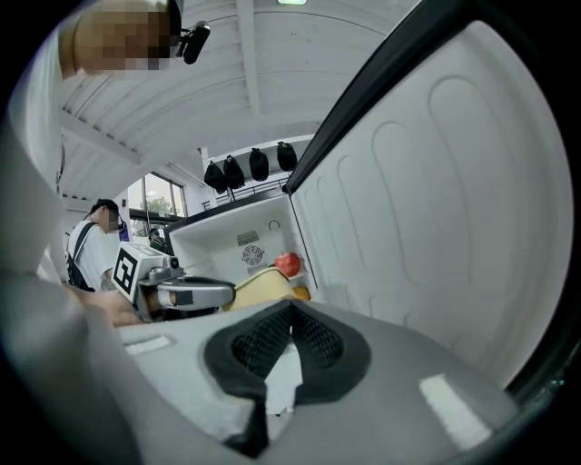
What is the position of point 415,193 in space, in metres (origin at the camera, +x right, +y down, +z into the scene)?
(0.095, -0.028, 0.083)

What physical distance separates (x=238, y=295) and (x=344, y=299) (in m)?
0.193

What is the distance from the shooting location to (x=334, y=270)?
251 millimetres

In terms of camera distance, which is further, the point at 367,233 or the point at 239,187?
the point at 239,187

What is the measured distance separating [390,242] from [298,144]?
134.7 centimetres

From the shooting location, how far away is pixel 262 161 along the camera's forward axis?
0.961 meters

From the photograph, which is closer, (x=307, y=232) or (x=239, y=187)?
(x=307, y=232)

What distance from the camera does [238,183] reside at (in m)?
0.995

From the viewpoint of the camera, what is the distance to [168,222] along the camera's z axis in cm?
365.7

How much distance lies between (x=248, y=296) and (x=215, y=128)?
7.584 ft

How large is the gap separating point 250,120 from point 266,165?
1325 millimetres

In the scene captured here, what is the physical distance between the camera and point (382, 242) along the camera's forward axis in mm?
129

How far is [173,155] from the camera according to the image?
156.9 centimetres

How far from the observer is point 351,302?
21.7 centimetres

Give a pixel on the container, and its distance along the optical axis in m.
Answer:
[259, 287], 0.176 m

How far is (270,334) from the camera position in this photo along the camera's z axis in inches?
2.86

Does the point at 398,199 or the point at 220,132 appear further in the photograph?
the point at 220,132

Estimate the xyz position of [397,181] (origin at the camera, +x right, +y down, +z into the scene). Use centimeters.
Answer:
(8.8, -4.2, 9.4)
